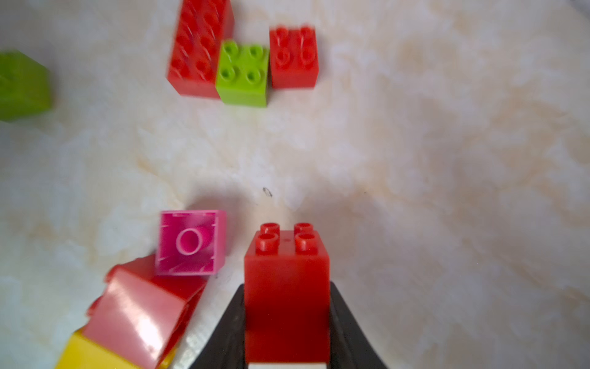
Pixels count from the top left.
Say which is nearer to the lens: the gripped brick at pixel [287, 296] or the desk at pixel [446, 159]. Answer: The gripped brick
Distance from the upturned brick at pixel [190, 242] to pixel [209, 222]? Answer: 1.5 centimetres
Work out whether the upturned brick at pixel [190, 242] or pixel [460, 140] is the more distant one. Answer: Pixel [460, 140]
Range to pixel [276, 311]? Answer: 7.7 centimetres
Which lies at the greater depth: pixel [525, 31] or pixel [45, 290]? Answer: Pixel [525, 31]
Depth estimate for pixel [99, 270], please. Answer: 13.0 centimetres
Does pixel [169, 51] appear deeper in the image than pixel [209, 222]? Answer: Yep
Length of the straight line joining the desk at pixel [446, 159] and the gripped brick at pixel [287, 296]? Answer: 14.7 centimetres
